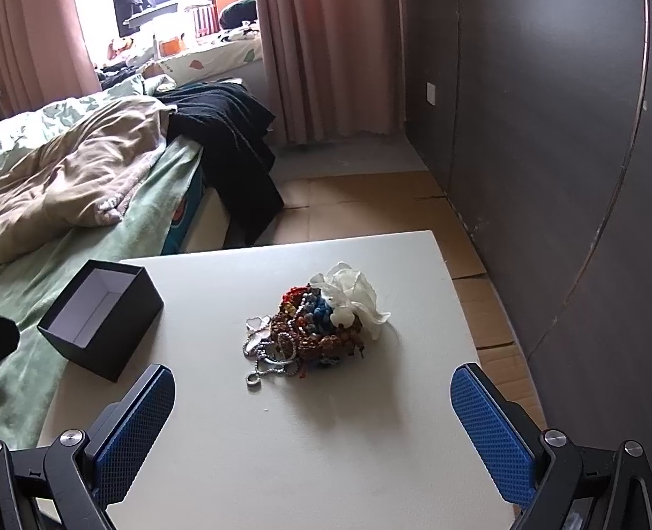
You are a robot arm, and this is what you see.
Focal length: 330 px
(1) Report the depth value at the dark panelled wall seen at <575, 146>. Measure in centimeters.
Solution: Approximately 45.4 cm.
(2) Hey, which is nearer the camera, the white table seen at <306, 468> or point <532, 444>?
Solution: Point <532, 444>, I think.
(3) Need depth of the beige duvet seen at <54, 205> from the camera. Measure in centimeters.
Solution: The beige duvet seen at <54, 205> sits about 44.8 cm away.
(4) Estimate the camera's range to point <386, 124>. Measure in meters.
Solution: Somewhere near 1.604 m.
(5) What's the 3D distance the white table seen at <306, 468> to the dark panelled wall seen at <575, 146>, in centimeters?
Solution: roughly 65.2 cm
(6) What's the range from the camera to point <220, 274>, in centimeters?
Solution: I'd say 37.8 cm.
